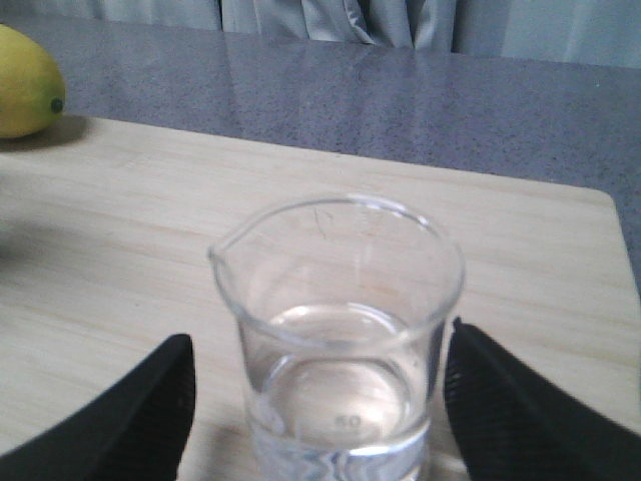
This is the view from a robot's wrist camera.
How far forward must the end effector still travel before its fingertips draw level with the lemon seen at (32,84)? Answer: Approx. 18.7 cm.
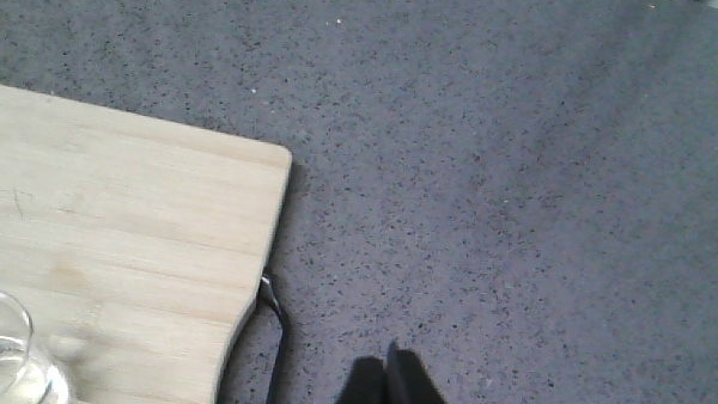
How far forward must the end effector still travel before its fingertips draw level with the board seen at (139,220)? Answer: Approx. 19.3 cm.
